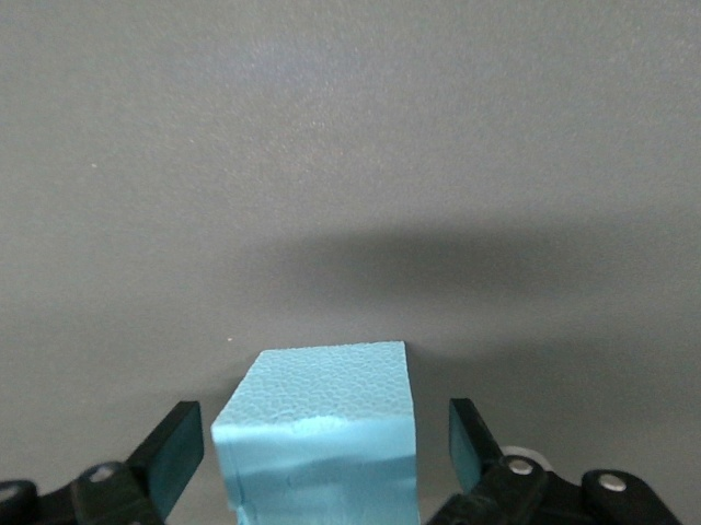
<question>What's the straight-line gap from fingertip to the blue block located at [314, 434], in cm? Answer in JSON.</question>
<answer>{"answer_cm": 5.4}</answer>
